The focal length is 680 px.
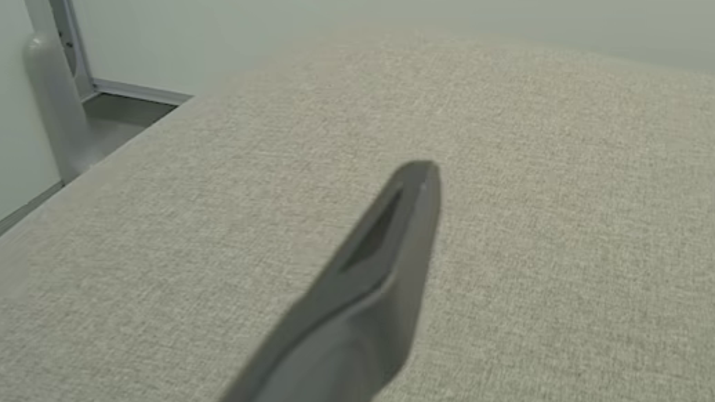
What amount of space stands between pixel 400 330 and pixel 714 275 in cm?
21.9

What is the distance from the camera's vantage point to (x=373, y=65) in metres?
0.45

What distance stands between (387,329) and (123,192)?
29.4 centimetres

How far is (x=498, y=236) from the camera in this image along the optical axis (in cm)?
29.1

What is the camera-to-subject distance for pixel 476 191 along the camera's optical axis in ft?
1.05

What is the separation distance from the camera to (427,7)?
0.80 m

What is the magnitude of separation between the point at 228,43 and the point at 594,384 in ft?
2.63

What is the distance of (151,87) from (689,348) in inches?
36.22

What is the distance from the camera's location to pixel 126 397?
257mm

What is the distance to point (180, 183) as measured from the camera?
35.8cm

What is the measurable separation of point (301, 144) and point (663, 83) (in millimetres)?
234

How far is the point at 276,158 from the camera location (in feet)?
1.20

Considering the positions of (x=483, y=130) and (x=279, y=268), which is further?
(x=483, y=130)

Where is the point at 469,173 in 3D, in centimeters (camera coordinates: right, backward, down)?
(5.5, -33.1, -1.3)

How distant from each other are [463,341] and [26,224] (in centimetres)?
22.0

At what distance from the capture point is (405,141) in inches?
14.18

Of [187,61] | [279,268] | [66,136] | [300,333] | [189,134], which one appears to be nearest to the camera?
[300,333]

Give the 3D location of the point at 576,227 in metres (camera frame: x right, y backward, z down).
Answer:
(0.096, -0.290, 0.013)

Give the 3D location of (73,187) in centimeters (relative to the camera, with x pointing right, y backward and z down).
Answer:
(-13.6, -38.6, -0.8)

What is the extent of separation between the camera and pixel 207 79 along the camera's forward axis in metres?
0.99

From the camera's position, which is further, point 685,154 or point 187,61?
point 187,61

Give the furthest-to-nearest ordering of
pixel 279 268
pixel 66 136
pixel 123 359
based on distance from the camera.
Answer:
pixel 66 136, pixel 279 268, pixel 123 359

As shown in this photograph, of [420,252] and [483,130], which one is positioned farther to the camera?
[483,130]
